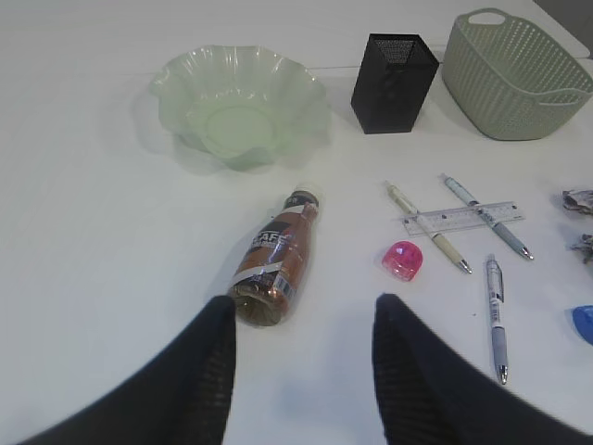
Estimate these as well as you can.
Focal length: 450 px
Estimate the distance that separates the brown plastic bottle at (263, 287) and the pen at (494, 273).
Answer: The brown plastic bottle at (263, 287) and the pen at (494, 273) are 26.5 cm apart.
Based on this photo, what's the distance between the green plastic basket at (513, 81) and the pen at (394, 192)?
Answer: The vector from the green plastic basket at (513, 81) to the pen at (394, 192) has a length of 37.3 cm.
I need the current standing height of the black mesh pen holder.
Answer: As it sits, the black mesh pen holder is 10.6 cm tall.
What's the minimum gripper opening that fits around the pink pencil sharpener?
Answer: The pink pencil sharpener has a width of 3.6 cm.
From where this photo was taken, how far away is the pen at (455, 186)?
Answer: In this image, the depth of the pen at (455, 186) is roughly 57.8 cm.
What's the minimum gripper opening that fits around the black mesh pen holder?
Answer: To grasp the black mesh pen holder, the gripper must open about 9.4 cm.
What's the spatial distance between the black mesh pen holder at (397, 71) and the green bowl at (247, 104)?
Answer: A straight line from the black mesh pen holder at (397, 71) to the green bowl at (247, 104) would be 20.4 cm long.
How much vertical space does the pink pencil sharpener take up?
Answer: In this pose, the height of the pink pencil sharpener is 2.1 cm.
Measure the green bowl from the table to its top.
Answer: In this pose, the height of the green bowl is 5.6 cm.
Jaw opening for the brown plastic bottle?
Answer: In reality, the brown plastic bottle is 5.4 cm wide.
